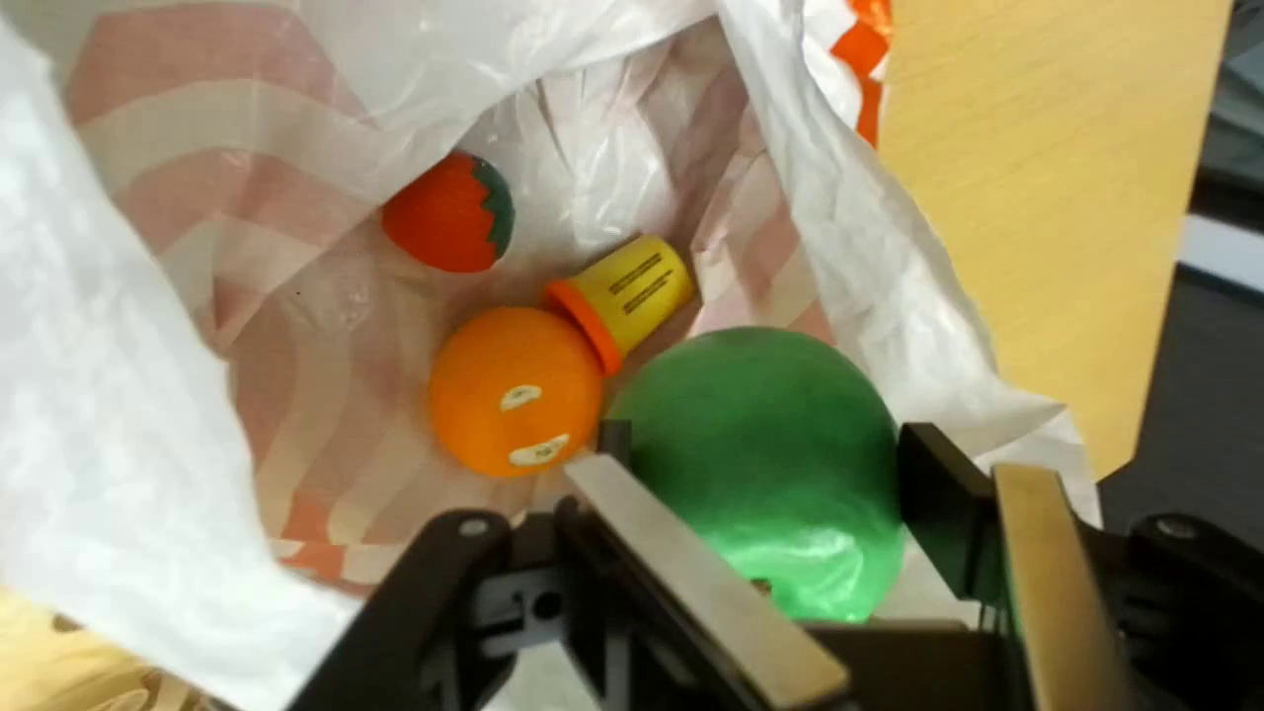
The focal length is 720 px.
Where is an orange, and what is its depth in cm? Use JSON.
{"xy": [513, 380], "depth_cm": 30.9}
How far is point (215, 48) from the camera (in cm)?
22.6
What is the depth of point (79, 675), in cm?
33.4
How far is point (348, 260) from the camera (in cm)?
30.0
